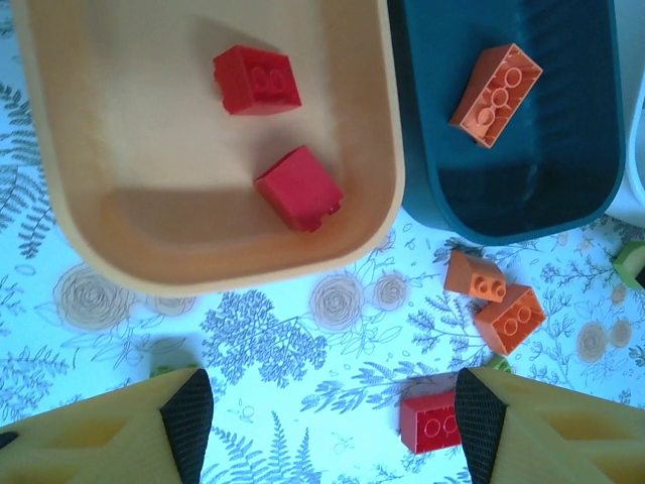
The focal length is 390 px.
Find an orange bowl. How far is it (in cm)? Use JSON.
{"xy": [60, 202], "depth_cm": 15.5}
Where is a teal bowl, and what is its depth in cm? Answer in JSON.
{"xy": [504, 207], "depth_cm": 31.1}
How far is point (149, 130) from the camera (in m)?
0.223
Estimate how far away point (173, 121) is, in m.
0.227
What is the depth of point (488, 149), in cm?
30.8
